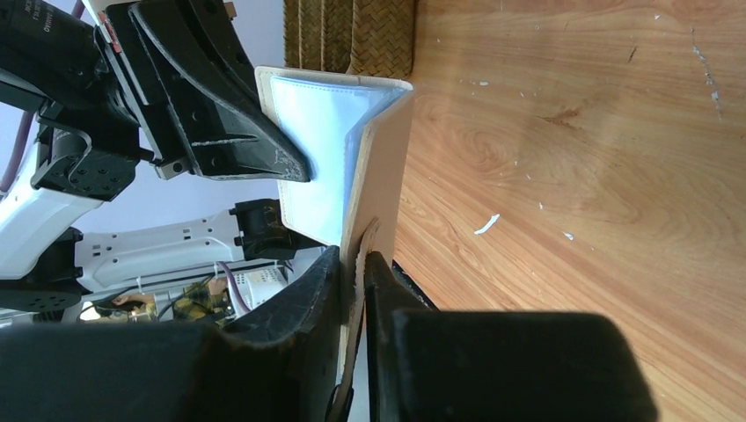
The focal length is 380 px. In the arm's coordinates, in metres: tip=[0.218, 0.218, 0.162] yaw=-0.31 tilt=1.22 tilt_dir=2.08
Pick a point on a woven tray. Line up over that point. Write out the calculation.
Woven tray: at (332, 48)
Spot straight below the gripper: (594, 218)
Error right in the picture: about -0.267 m
Error up in the picture: about 0.140 m
Picture right, in the arm's axes = (cos(yaw), sin(yaw)) = (cos(-0.31), sin(-0.31)) = (0.952, -0.305)
Picture up, in the arm's axes = (-sin(yaw), cos(yaw)) = (0.305, 0.952)
Move = error right * picture right + error up * picture up = -0.267 * (0.952, -0.305) + 0.140 * (0.305, 0.952) = (-0.211, 0.215) m
Goal = tip + move = (0.218, 0.218) + (-0.211, 0.215) = (0.007, 0.433) m
Distance to move = sqrt((-0.211)^2 + 0.215^2) = 0.301 m
Lined up already (within 0.02 m)? 0.301 >= 0.02, so no
